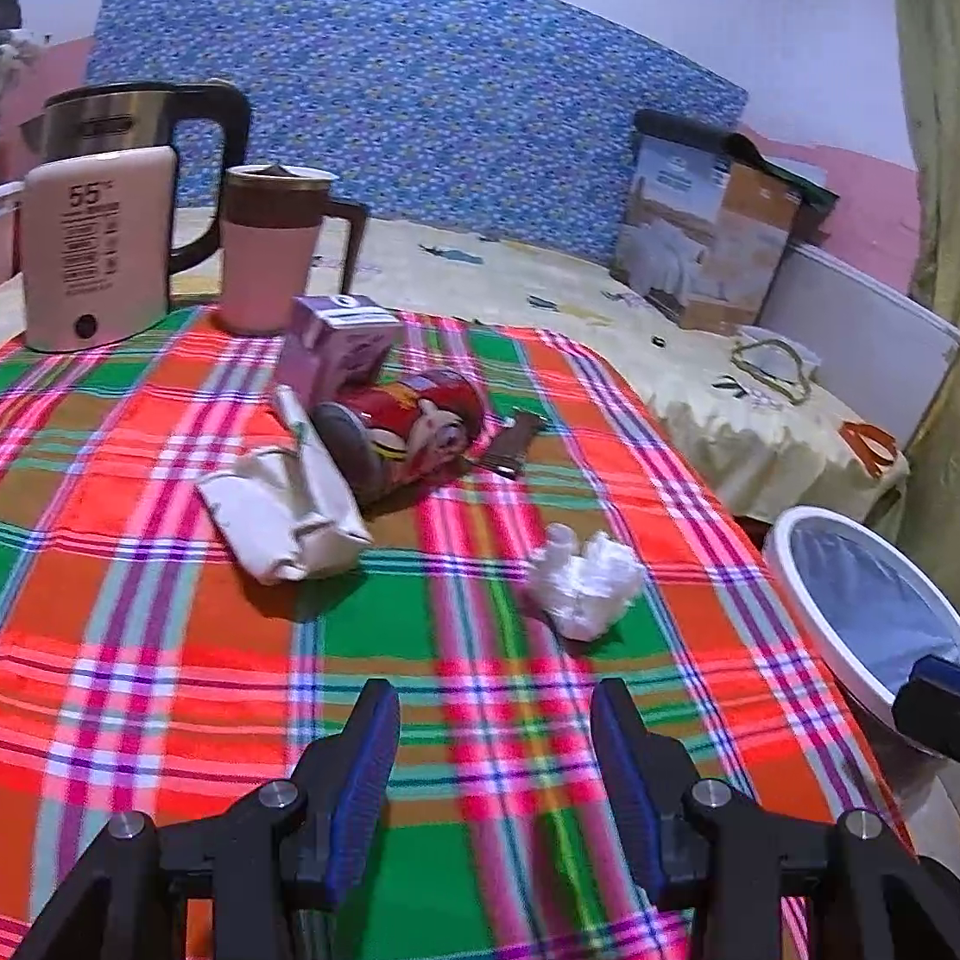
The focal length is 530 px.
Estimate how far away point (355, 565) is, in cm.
21.6
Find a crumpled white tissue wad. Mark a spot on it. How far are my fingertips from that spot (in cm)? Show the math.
Where the fingertips would meet: at (499, 693), depth ≈ 13.1 cm
Crumpled white tissue wad: at (586, 584), depth ≈ 20.6 cm
Forward = object depth - fingertip depth = 20.6 - 13.1 = 7.5 cm
Right of the fingertips ≈ 3.4 cm
Down from the fingertips ≈ -2.3 cm
Distance = √(forward² + right² + down²) = √(7.5² + 3.4² + (-2.3)²) = 8.5 cm
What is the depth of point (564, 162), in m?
1.222
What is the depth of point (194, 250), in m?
0.350
